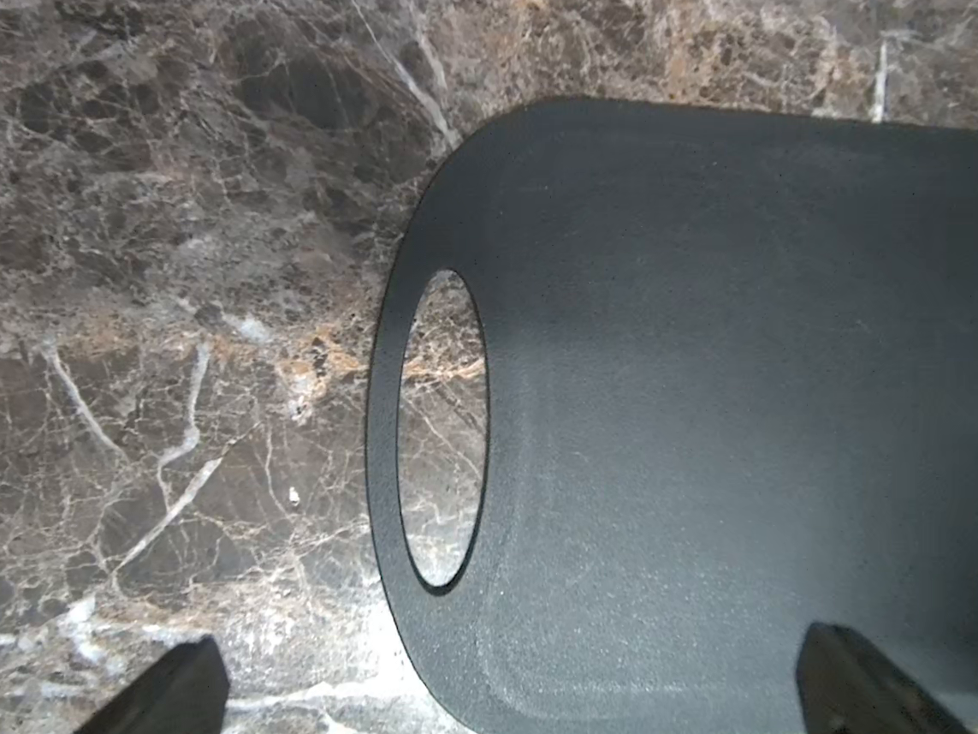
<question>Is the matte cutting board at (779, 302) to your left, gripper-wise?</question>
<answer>nope</answer>
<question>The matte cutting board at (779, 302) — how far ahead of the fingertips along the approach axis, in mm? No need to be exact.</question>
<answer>In the pointing direction, the distance still to close between the jaws and the matte cutting board at (779, 302) is 128 mm.</answer>
